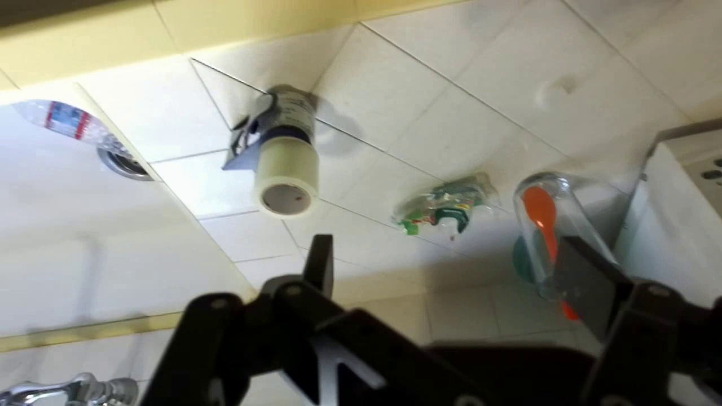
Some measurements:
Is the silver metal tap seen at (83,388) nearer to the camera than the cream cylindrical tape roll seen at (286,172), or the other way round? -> Going with the cream cylindrical tape roll.
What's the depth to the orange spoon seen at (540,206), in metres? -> About 0.495 metres.
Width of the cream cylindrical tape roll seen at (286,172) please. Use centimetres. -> Maybe 5.4 centimetres.
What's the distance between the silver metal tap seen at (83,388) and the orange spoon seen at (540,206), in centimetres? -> About 74.3 centimetres.
